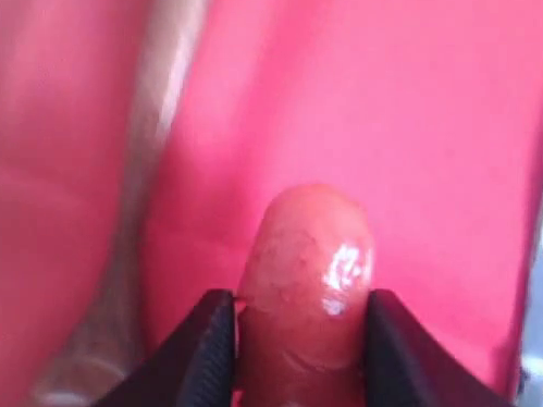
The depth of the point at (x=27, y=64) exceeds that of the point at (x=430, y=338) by 6.3 cm.
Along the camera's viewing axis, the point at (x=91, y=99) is 15.2 cm out.
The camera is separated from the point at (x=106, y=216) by 15.7 cm.
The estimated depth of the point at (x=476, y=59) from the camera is 14.2 cm.
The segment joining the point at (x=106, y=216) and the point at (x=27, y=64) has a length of 4.7 cm.
